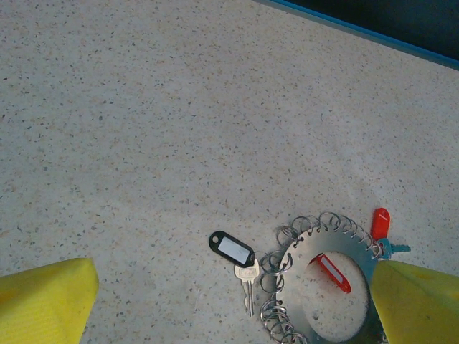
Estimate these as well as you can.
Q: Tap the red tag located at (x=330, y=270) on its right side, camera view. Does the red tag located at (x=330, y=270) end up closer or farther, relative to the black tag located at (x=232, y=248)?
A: Closer
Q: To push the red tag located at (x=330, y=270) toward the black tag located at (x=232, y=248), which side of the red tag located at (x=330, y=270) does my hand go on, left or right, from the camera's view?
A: Right
